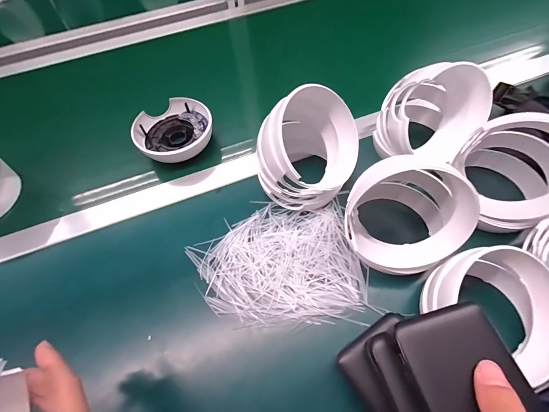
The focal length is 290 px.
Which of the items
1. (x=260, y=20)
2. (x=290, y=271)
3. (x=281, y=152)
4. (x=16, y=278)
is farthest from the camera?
(x=260, y=20)

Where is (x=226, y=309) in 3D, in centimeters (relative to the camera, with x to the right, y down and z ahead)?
(-5.4, 11.6, 32.1)

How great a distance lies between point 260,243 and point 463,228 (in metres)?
0.217

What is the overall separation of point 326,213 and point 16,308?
1.391 ft

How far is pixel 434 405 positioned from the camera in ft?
0.628

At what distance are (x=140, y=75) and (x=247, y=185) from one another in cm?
37.5

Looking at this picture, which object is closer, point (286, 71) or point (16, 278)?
point (16, 278)

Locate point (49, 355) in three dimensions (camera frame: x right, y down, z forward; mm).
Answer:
(-157, 105, 201)

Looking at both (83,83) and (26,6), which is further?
(26,6)

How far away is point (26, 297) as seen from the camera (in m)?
0.379

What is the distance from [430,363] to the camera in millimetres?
202

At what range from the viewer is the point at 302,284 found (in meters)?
0.328

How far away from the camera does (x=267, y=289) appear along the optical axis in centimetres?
32.9

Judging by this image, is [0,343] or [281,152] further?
[0,343]

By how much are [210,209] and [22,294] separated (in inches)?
10.48

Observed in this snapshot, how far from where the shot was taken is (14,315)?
37.3 cm

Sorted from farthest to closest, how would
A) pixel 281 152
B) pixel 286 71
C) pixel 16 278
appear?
pixel 286 71, pixel 16 278, pixel 281 152

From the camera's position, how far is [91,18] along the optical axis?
87.8 cm

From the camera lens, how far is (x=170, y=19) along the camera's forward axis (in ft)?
2.116

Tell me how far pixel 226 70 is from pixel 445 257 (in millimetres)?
715

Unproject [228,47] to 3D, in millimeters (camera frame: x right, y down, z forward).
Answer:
(-120, -419, 756)

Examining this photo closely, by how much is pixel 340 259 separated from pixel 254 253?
10.3 cm

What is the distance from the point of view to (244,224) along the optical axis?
0.375 metres
